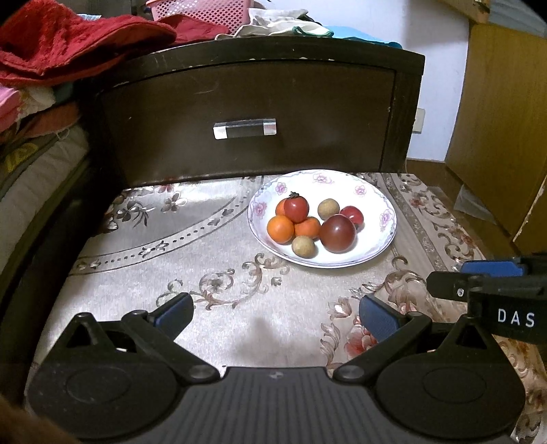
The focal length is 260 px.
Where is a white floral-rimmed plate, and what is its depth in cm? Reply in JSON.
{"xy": [318, 185], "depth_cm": 35.9}
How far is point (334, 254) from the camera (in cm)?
27.9
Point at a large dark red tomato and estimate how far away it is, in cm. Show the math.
Position in the image: (297, 207)
Edge pixels: (286, 200), (307, 217)
Size in the image = √((307 − 286)² + (217 − 200)²) = 27 px
Physical size ≈ 3.0 cm
Depth = focal length × physical size / size in the image = 260 × 3.0 / 27 = 28.9 cm
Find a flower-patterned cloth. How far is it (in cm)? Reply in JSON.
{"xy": [265, 310], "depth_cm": 24.2}
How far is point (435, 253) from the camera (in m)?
0.275
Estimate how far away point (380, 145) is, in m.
0.370
